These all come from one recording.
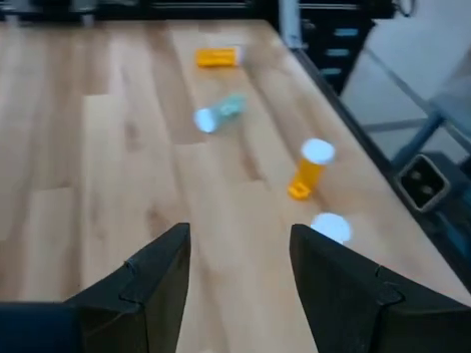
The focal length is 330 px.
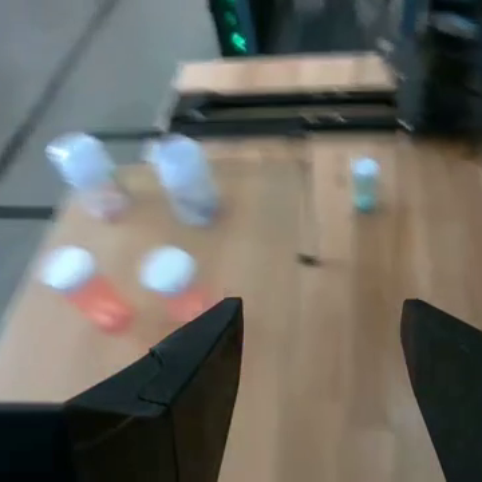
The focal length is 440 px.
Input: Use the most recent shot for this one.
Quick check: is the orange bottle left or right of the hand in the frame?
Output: left
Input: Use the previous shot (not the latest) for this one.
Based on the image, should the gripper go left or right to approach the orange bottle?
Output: right
